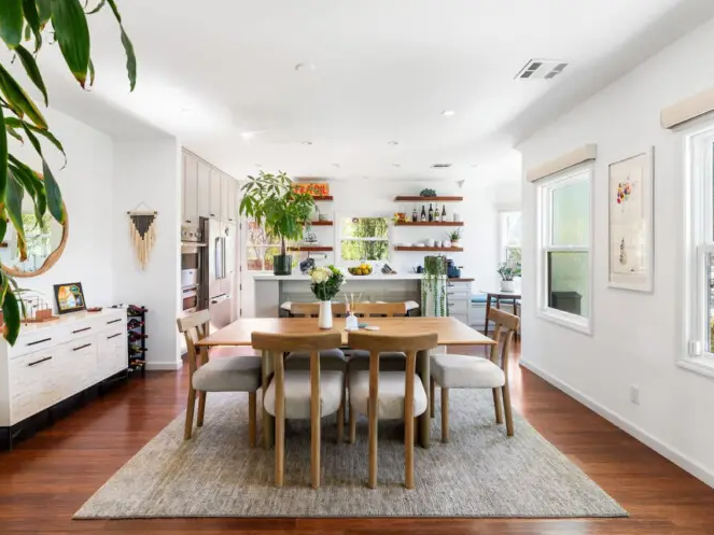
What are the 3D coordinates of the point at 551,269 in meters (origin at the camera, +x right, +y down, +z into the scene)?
(1.95, 0.02, 4.55)

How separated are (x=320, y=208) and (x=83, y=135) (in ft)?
13.5

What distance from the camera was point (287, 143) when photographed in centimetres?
508

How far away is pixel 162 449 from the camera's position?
280cm

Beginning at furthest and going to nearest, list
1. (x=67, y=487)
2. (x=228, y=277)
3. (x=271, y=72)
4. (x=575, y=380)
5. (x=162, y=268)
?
(x=228, y=277) > (x=162, y=268) > (x=575, y=380) > (x=271, y=72) > (x=67, y=487)

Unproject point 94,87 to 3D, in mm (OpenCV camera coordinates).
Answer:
(-1933, -1322, 3280)

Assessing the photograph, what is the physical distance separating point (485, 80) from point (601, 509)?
8.97 ft

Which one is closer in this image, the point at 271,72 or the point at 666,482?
the point at 666,482

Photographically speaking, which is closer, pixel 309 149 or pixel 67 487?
pixel 67 487

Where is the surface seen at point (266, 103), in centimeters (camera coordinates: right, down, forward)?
(-75, -135, 370)

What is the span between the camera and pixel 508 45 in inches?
107

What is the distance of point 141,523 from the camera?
80.4 inches

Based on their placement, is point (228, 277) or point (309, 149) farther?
point (228, 277)

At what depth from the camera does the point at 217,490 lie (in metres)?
2.32

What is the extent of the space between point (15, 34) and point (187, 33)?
2.13 meters

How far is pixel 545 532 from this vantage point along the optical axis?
2007 mm

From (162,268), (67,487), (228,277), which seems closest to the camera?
(67,487)

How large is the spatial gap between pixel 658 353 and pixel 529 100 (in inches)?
83.7

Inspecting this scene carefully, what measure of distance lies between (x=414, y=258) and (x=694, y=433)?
5.54 meters

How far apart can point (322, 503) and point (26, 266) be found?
298 cm

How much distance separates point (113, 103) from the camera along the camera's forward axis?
362cm

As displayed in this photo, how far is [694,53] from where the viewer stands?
253 cm

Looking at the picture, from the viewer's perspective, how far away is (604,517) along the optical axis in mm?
2117
